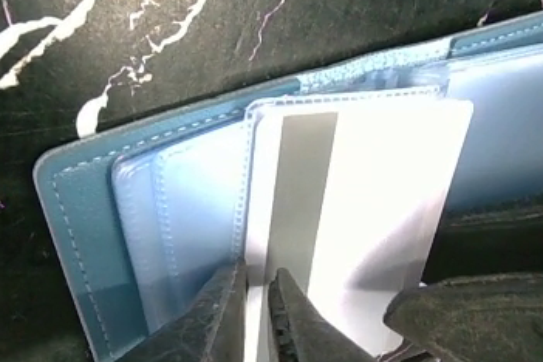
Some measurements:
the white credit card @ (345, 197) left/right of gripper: Right
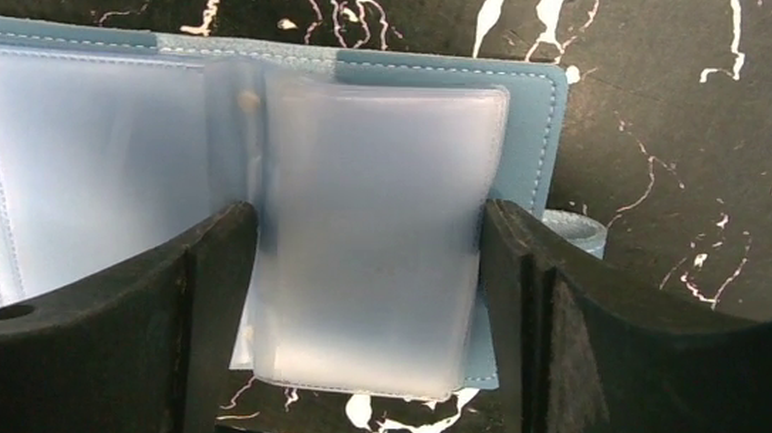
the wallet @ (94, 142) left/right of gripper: Left
